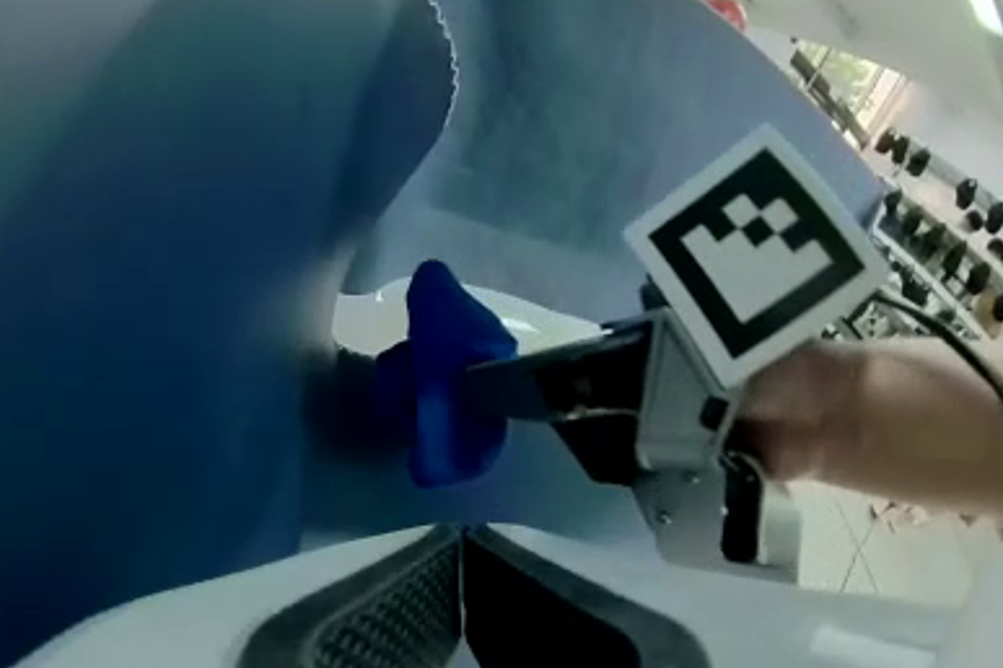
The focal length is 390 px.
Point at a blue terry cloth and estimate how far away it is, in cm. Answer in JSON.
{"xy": [454, 332], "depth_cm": 22.3}
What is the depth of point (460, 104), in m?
0.254
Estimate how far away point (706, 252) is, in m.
0.116
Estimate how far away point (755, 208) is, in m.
0.107
